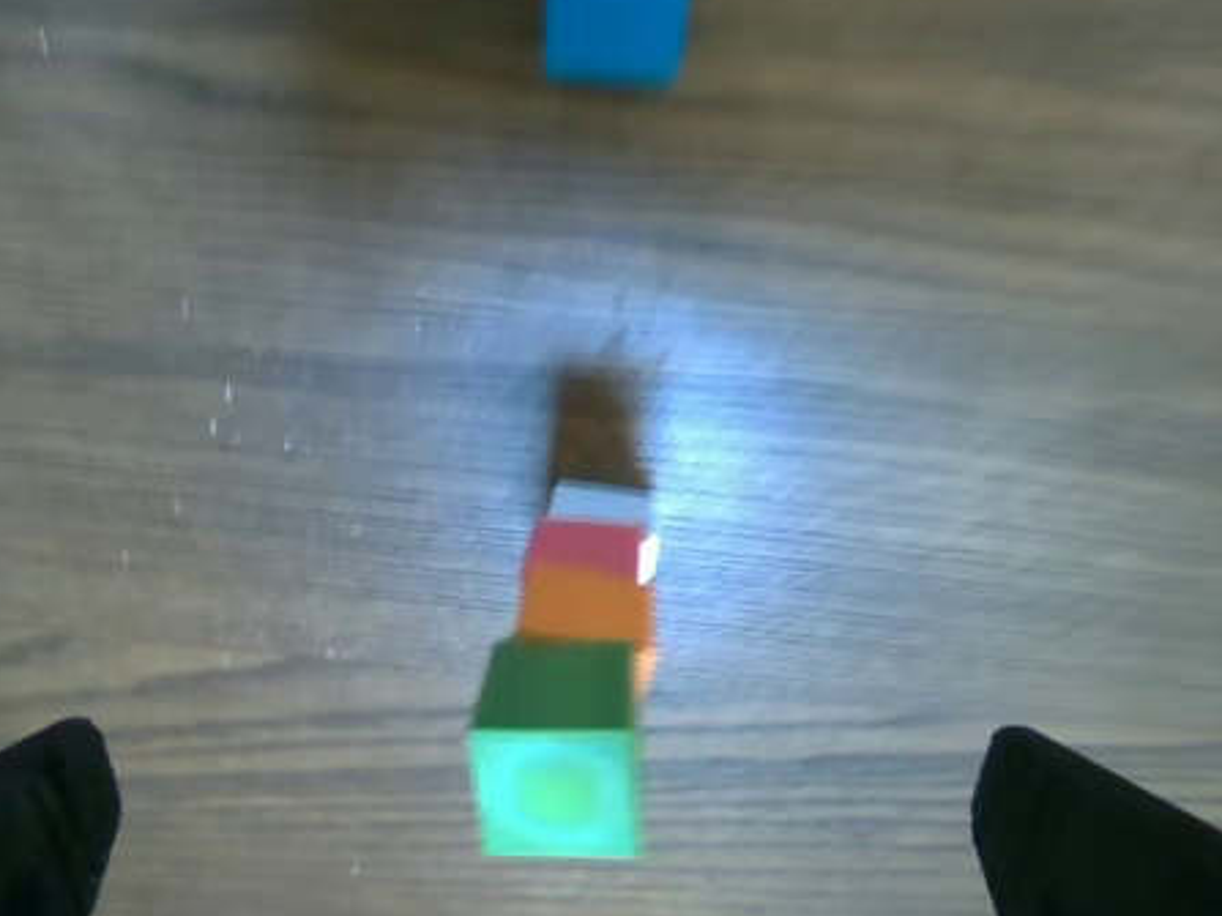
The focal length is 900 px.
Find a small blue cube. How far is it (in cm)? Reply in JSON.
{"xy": [616, 25], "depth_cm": 17.2}
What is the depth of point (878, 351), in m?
0.215
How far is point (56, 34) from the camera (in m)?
0.206
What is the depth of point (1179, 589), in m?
0.231
